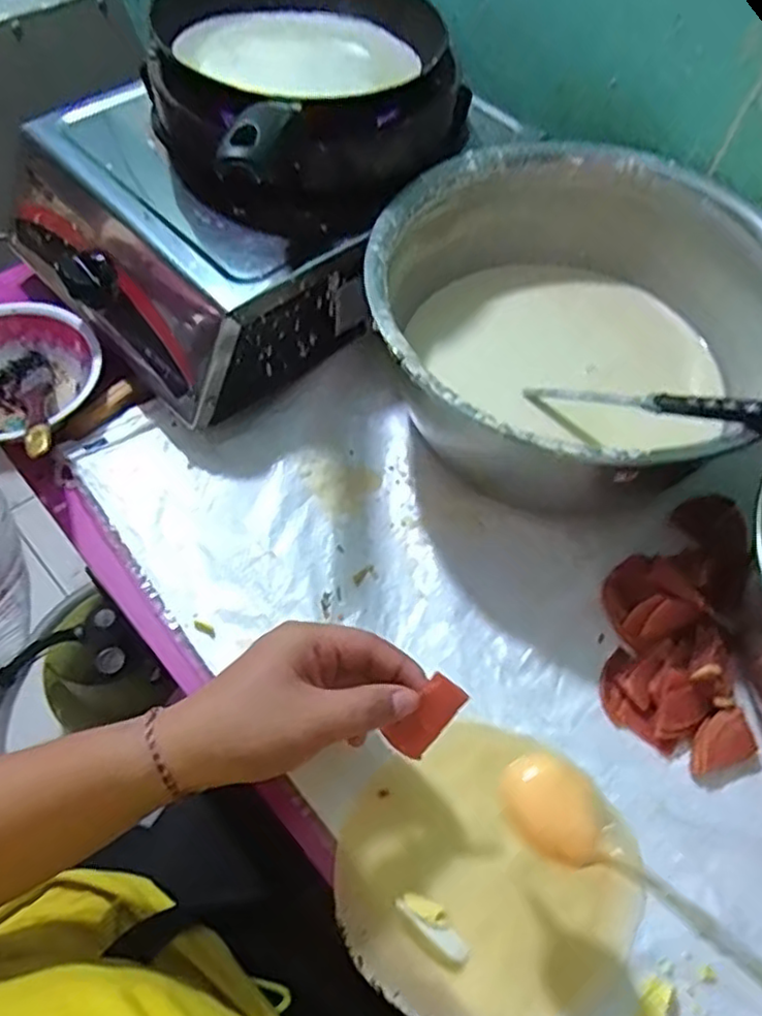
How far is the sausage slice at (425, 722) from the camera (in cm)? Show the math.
Edges: (457, 685), (395, 750)
Actual size ≈ 4.9 cm
Size in pixels = √((457 − 395)² + (750 − 685)²) = 90 px
Focal length ≈ 690 px
Distance = focal length × actual size ÷ size in pixels = 690 × 4.9 ÷ 90 = 37.6 cm
